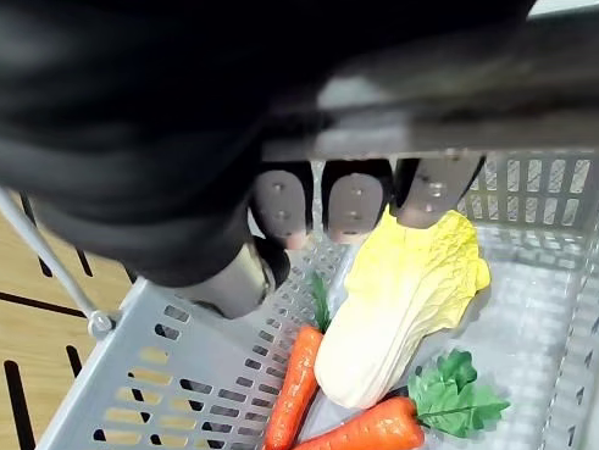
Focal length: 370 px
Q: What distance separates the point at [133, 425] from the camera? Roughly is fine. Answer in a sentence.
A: The estimated depth of the point at [133, 425] from the camera is 0.22 m.
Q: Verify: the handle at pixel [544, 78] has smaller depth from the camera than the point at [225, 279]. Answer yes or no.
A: Yes
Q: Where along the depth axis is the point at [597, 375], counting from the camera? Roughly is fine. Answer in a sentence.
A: Along the camera's viewing axis, the point at [597, 375] is 0.13 m out.
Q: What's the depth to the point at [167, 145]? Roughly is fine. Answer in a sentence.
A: The distance from the camera to the point at [167, 145] is 0.06 m.
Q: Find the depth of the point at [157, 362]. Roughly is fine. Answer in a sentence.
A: The distance from the camera to the point at [157, 362] is 0.23 m.
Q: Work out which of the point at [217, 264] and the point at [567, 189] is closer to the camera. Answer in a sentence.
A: Measured from the camera, the closer of the point at [217, 264] and the point at [567, 189] is the point at [217, 264].
